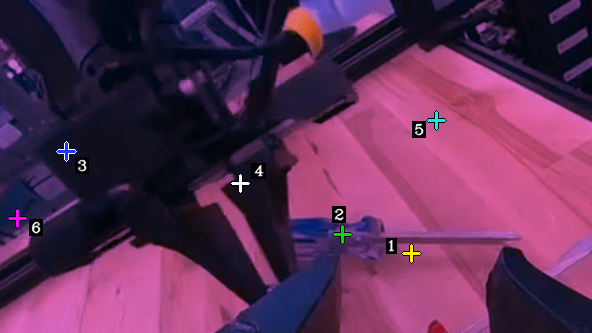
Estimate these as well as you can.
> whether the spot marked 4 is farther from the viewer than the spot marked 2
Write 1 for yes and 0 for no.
0
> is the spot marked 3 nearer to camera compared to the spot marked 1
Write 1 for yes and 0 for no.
1
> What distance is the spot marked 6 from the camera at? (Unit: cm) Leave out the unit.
232.9
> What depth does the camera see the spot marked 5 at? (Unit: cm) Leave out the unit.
43.0
